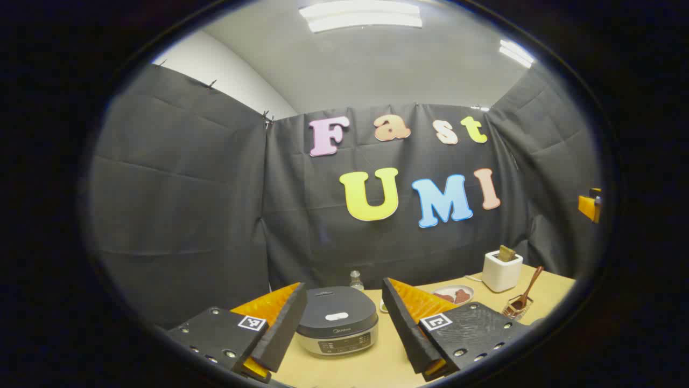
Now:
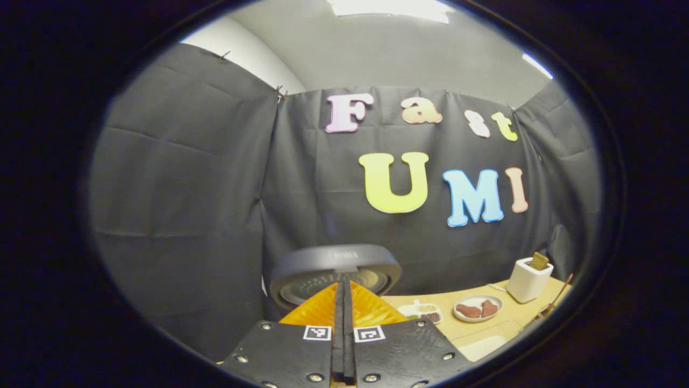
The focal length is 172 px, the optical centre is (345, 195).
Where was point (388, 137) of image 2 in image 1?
[364, 156]
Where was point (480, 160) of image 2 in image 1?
[448, 166]
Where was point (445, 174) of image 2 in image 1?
[414, 184]
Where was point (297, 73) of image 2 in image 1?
[283, 94]
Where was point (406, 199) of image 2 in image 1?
[380, 208]
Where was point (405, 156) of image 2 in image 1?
[377, 172]
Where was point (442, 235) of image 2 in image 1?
[416, 235]
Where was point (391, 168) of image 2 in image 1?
[366, 183]
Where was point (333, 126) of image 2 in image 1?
[316, 150]
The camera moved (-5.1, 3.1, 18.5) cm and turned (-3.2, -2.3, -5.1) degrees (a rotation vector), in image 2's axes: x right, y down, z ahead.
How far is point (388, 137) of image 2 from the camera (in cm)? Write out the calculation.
Same point in image 1: (364, 156)
Lens distortion: too large to triangulate
Estimated depth ≈ 86.4 cm
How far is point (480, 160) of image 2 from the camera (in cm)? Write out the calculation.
Same point in image 1: (448, 166)
Lens distortion: too large to triangulate
Estimated depth ≈ 74.8 cm
